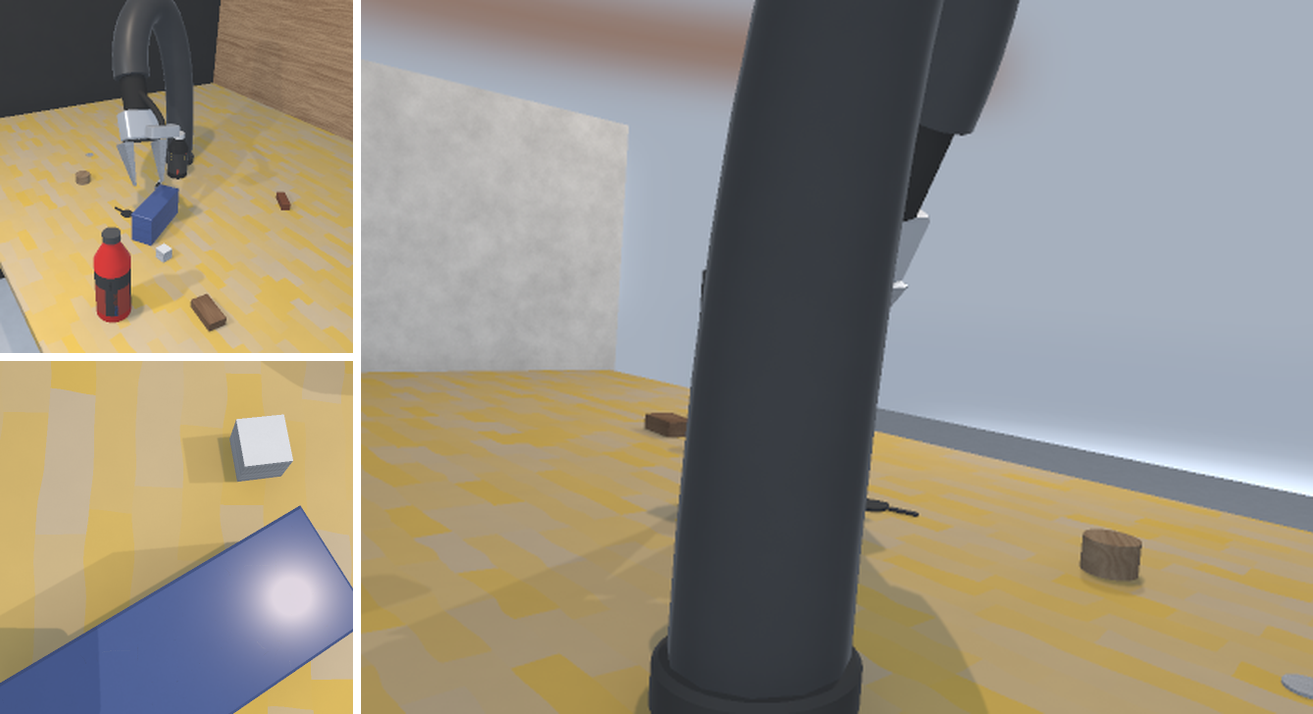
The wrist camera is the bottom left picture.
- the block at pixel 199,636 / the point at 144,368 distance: 6 inches
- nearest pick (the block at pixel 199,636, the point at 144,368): the block at pixel 199,636
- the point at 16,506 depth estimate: 9 inches
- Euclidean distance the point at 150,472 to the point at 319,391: 4 inches
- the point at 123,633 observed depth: 6 inches
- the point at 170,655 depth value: 6 inches
